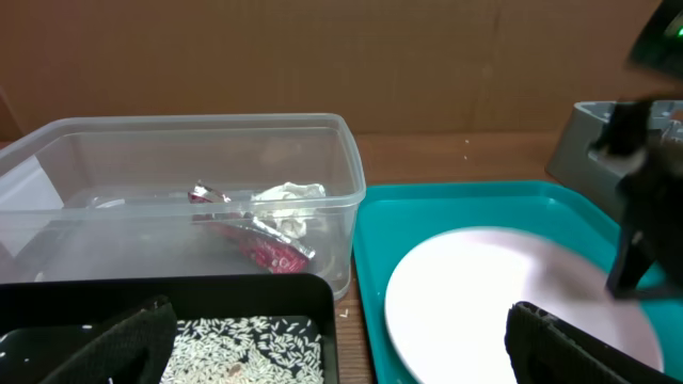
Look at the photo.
**Give me the side offset to the white tissue located at <290, 219>, measured from the fingertips.**
left: 1.5 inches

**How far in front of the end effector tip, along its axis, is the white tissue located at <290, 219>?**
5.8 inches

